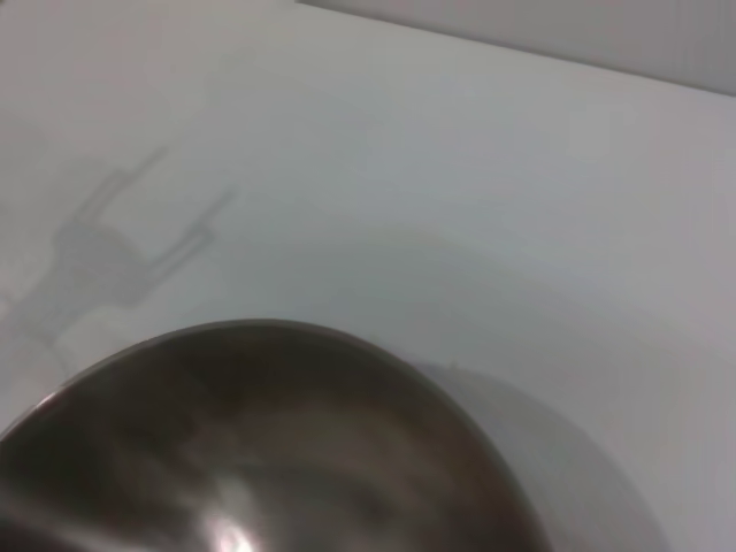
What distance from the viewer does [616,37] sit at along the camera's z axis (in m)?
0.374

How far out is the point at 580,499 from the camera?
10.73 inches

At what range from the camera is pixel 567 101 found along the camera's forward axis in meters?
0.376

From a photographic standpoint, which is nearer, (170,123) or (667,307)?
(667,307)

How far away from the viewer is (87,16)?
0.517m

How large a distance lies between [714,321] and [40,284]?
1.118 feet

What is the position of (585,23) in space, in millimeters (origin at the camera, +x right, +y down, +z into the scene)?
(113, -137, 378)

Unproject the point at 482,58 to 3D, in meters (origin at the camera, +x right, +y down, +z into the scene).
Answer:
(0.062, -0.128, 0.407)

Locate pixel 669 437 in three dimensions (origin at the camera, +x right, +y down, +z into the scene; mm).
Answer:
(116, 63, 277)

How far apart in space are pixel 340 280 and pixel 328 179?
2.61 inches

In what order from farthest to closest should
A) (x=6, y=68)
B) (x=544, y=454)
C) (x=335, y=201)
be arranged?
(x=6, y=68) → (x=335, y=201) → (x=544, y=454)

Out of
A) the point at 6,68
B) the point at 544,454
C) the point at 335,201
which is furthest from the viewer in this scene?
the point at 6,68

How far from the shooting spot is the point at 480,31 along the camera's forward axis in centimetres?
41.9

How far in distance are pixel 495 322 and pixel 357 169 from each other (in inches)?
4.80

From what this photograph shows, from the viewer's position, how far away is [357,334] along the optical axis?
33.1cm

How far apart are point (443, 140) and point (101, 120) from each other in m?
0.226

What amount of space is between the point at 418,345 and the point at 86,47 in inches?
13.59

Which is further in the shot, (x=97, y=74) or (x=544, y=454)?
(x=97, y=74)

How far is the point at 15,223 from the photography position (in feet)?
1.373

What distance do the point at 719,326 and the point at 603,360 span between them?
0.050 metres

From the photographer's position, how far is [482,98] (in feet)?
1.282

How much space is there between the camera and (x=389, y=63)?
1.384 feet

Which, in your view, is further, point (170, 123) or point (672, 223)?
point (170, 123)
